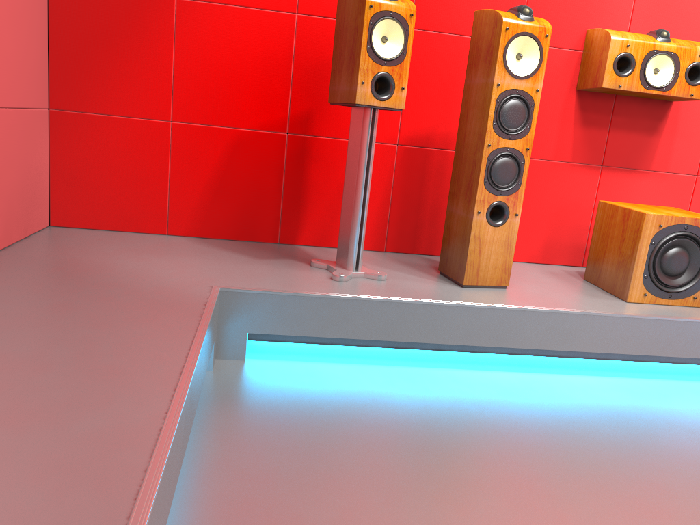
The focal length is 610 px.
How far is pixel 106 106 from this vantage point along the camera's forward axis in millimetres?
2567

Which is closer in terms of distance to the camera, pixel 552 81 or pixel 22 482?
pixel 22 482

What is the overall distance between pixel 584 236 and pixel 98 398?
245cm

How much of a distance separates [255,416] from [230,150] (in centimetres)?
137

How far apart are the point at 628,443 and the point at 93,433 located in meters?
1.47

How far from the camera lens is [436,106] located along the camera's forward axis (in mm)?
2735

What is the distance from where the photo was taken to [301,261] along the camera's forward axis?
98.6 inches

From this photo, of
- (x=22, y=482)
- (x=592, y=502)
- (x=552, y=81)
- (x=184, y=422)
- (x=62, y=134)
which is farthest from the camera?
(x=552, y=81)

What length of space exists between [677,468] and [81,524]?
153 cm

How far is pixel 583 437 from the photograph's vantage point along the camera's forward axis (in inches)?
70.2

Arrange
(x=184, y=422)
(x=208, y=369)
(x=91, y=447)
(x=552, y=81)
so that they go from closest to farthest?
(x=91, y=447) < (x=184, y=422) < (x=208, y=369) < (x=552, y=81)

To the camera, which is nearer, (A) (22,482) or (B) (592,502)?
(A) (22,482)

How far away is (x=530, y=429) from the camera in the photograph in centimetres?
180

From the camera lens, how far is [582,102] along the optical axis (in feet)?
9.22

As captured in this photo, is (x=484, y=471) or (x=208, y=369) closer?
(x=484, y=471)

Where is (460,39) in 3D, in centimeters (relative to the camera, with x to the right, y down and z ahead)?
(49, -98, 268)

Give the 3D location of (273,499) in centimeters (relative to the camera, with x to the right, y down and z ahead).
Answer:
(-17, 53, 134)

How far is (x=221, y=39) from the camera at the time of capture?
256cm

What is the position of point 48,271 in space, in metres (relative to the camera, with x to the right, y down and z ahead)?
(-0.99, 0.03, 2.00)

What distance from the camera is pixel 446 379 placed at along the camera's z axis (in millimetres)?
2096

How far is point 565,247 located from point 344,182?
1.26m

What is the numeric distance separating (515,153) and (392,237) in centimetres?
78

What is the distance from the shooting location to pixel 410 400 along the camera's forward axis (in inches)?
75.1
